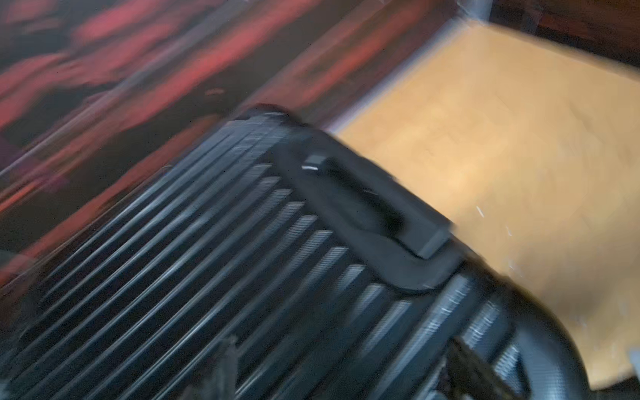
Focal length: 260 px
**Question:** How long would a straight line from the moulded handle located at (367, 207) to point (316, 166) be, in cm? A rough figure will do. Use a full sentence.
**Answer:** The 3D distance between the moulded handle located at (367, 207) and point (316, 166) comes to 6 cm.

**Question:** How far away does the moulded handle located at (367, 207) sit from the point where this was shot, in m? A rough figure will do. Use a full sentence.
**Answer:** The moulded handle located at (367, 207) appears at a camera distance of 0.21 m.

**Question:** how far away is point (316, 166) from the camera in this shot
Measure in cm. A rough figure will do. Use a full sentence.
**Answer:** Along the camera's viewing axis, point (316, 166) is 23 cm out.

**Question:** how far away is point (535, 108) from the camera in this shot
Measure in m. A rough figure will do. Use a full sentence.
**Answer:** The camera is separated from point (535, 108) by 0.44 m.

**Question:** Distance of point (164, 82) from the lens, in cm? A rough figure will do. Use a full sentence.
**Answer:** From the lens, point (164, 82) is about 34 cm away.

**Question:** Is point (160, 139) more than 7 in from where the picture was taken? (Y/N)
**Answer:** Y

